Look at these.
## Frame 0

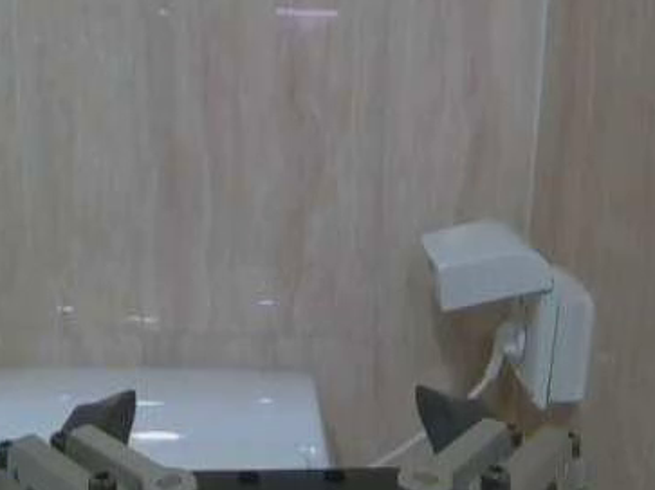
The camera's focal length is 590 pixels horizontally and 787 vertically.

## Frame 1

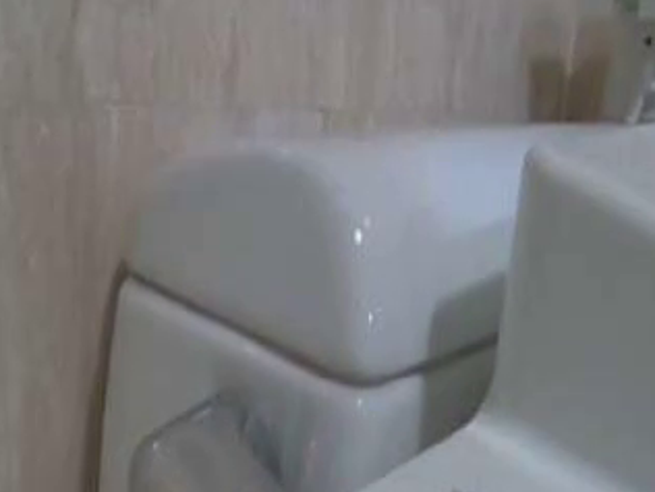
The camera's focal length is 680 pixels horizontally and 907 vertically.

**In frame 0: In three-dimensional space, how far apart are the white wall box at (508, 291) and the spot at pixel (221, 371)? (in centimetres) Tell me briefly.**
About 31.1 centimetres apart.

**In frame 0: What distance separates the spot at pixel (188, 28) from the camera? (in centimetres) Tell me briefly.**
I'd say 65.1 centimetres.

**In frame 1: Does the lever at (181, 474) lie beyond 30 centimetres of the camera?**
No

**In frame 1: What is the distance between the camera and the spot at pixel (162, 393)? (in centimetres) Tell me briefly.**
Approximately 35.4 centimetres.

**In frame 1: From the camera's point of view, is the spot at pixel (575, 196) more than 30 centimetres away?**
No

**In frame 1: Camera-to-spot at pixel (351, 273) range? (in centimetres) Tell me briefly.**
Somewhere near 28.7 centimetres.

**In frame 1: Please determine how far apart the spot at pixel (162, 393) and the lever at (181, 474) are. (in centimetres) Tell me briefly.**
About 10.2 centimetres, straight-line.

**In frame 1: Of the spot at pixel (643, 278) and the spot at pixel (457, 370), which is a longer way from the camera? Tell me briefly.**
That would be the spot at pixel (457, 370).

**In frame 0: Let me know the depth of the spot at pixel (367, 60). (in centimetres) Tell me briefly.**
It's about 68.1 centimetres away.

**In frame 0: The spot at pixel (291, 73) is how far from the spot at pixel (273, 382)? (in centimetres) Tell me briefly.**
Approximately 26.5 centimetres.

